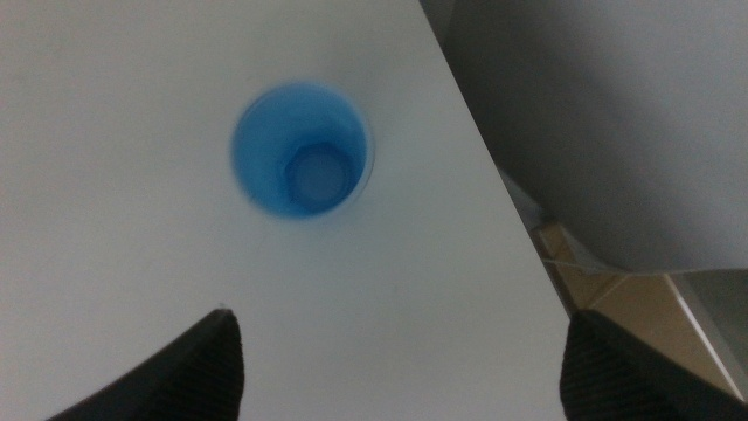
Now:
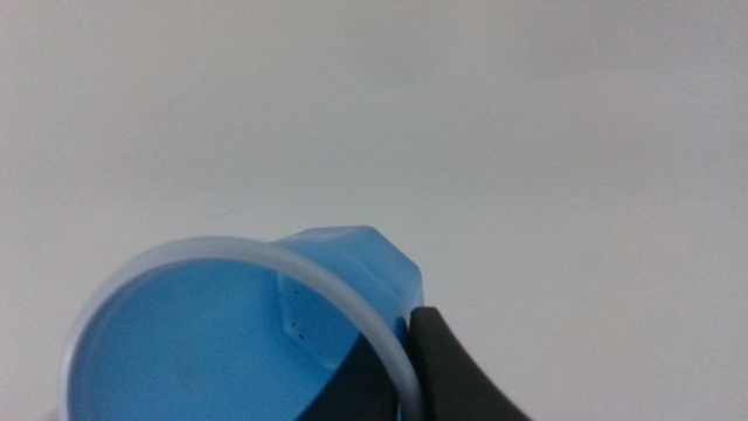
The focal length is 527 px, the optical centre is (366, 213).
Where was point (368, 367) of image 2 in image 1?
on the gripper
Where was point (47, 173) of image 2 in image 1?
out of view
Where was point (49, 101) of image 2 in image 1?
out of view
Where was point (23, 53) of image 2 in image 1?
out of view
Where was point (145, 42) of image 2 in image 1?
out of view
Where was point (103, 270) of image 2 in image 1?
out of view
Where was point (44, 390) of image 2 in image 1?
out of view
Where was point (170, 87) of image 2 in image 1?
out of view
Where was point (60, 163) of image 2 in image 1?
out of view
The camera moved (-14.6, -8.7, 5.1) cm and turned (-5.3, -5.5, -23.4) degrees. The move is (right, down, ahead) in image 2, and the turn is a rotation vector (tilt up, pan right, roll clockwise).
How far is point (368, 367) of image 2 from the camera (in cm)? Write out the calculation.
Same point in image 1: it moves with the camera, so can't triangulate
Estimated depth ≈ 8.9 cm
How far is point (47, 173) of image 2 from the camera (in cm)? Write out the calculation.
Same point in image 1: out of view, so can't triangulate
Estimated depth ≈ 31.5 cm
